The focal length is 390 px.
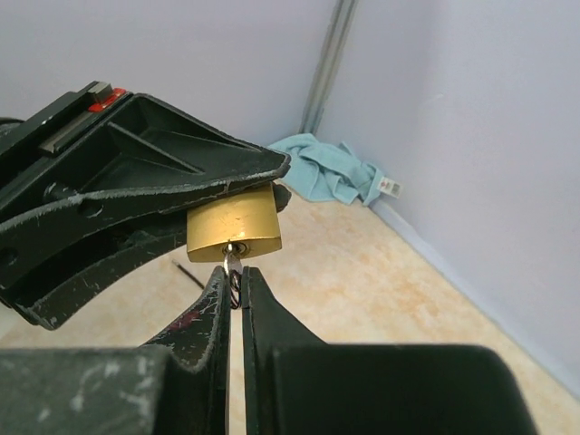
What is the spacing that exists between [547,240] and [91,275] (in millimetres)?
668

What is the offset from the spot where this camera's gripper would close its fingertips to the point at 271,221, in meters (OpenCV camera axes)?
(0.011, -0.020, 0.007)

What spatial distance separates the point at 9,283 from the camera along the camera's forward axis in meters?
0.13

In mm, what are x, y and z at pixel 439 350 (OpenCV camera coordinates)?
(13, 12, 36)

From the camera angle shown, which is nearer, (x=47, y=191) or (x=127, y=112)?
(x=47, y=191)

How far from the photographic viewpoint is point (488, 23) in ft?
2.06

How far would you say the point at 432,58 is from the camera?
2.332ft

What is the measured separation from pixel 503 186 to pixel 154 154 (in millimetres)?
643

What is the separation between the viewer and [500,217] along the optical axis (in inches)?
26.77

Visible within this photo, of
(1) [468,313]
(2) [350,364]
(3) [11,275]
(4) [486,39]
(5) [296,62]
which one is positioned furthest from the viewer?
(5) [296,62]

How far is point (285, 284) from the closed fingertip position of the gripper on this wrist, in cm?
49.2

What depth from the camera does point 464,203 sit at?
2.381 ft

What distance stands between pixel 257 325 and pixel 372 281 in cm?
62.2

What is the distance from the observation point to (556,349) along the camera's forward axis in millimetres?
650

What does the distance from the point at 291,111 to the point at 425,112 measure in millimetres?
309

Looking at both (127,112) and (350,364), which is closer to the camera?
(350,364)

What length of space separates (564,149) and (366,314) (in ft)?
1.21

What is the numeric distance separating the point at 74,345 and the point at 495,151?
2.253 feet

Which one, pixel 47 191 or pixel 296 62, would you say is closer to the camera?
pixel 47 191

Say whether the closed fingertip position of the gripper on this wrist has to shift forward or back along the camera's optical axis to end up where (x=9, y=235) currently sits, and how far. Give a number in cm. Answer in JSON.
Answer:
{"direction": "back", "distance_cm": 2.3}

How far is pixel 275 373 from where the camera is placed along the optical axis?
0.123 ft

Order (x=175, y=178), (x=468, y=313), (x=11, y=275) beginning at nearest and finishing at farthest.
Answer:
(x=11, y=275) → (x=175, y=178) → (x=468, y=313)

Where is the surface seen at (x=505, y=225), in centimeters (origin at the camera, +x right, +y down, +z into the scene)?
(35.2, 1.3, 67.7)

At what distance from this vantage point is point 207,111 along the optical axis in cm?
78.4

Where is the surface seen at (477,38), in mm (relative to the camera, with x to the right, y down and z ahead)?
(294, -283, 648)

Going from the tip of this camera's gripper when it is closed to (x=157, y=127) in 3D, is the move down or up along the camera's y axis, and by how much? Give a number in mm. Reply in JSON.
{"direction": "up", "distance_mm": 64}

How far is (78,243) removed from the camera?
0.537 feet
